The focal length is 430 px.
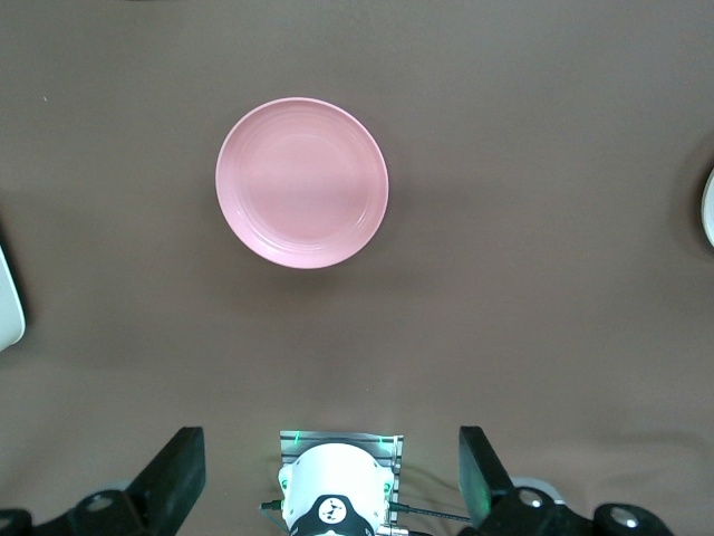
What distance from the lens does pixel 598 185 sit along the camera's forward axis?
51.8 cm

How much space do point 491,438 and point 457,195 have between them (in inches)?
15.69

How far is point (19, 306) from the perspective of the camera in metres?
0.57

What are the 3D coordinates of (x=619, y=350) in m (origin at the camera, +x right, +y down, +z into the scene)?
(0.370, 0.110, 0.613)

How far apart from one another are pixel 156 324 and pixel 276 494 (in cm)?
36.3

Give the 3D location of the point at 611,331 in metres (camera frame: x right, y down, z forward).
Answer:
(0.352, 0.081, 0.601)

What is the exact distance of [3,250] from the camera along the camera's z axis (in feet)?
1.81

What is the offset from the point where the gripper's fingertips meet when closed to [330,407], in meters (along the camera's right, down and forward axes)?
(-0.035, 0.141, 0.492)

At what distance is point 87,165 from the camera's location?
509 millimetres

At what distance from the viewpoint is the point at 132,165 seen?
51.0cm

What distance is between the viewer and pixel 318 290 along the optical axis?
577 millimetres

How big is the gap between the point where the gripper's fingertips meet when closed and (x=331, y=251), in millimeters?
386

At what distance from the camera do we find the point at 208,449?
69.3cm

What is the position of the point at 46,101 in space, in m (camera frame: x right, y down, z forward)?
(-0.352, -0.192, 0.480)

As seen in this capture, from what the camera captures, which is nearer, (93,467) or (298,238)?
(298,238)

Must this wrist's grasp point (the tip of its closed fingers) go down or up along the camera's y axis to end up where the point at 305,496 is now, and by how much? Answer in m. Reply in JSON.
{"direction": "down", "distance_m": 0.259}

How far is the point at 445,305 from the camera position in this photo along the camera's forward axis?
1.921 ft

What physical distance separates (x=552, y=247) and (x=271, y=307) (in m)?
0.38

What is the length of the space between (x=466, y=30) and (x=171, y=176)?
0.37m

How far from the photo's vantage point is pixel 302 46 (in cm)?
45.9

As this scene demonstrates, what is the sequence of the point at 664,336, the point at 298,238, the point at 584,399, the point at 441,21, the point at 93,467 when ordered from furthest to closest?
the point at 93,467 > the point at 584,399 > the point at 664,336 > the point at 298,238 > the point at 441,21

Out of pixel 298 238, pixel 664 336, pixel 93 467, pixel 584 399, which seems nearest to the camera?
pixel 298 238

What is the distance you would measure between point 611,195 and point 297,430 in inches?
21.69

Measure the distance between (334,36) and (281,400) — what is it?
1.617 feet

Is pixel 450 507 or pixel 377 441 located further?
pixel 450 507

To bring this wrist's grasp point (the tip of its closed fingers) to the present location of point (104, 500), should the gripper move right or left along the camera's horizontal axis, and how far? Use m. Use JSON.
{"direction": "left", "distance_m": 0.052}

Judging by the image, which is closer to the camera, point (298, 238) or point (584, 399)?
point (298, 238)
